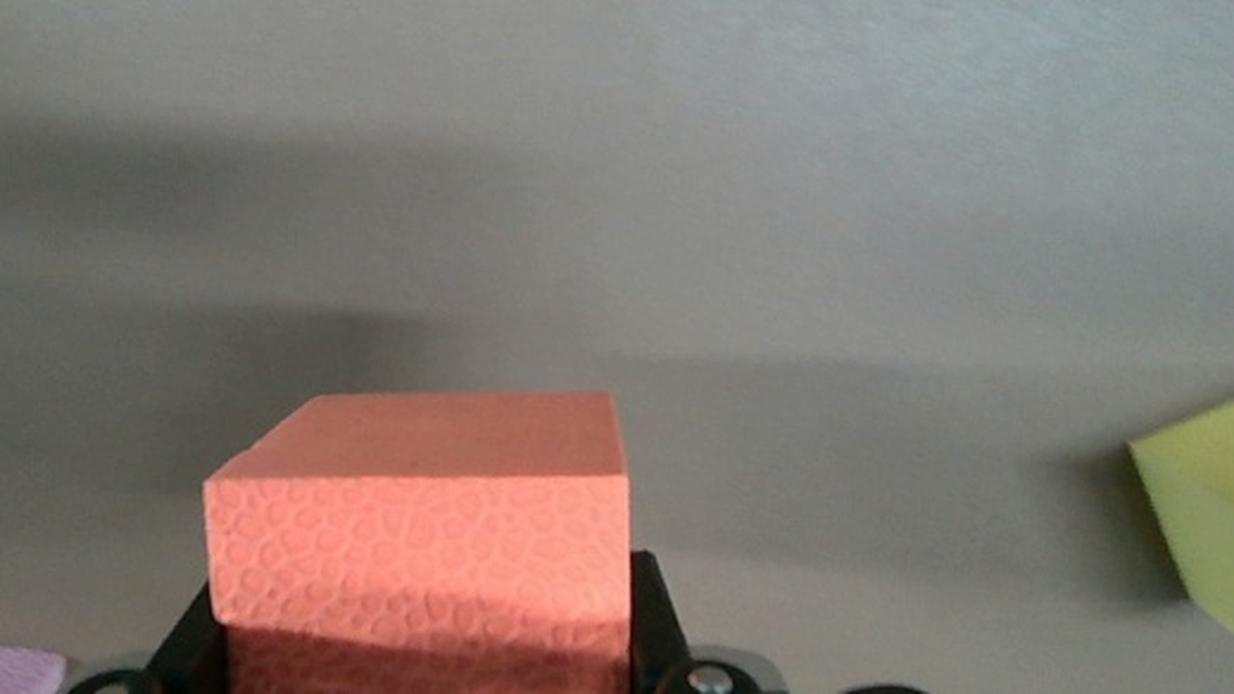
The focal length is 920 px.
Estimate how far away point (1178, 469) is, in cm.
25.8
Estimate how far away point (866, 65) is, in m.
0.27
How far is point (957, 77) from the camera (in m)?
0.27
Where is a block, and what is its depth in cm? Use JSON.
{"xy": [417, 552], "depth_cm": 12.3}
